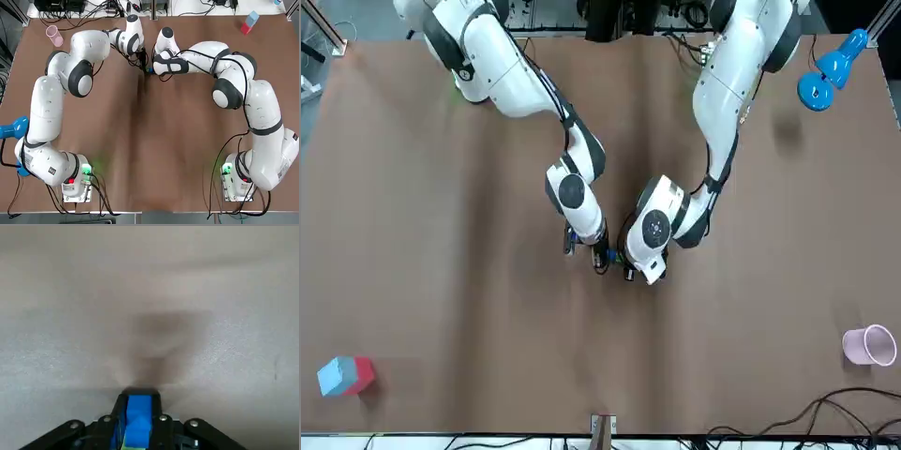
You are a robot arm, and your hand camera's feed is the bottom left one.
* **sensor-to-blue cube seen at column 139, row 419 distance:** 4.8 inches.
